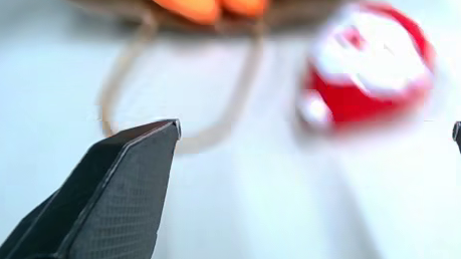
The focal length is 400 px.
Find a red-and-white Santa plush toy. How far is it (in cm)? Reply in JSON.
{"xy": [370, 69], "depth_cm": 18.3}
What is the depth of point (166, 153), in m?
0.094
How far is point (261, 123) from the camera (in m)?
0.207
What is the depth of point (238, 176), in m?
0.186
